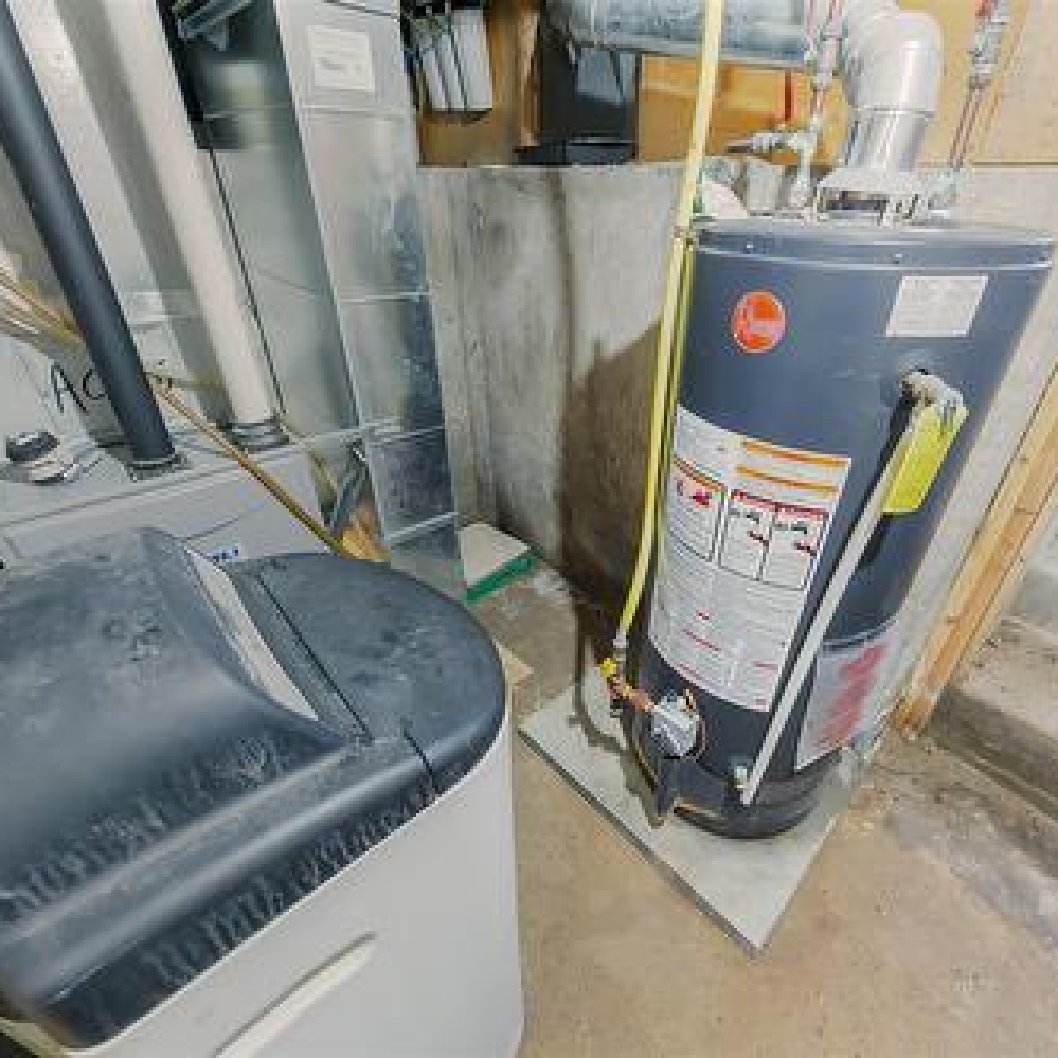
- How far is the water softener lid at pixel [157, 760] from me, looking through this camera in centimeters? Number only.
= 54
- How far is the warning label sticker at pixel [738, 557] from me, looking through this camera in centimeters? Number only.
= 96
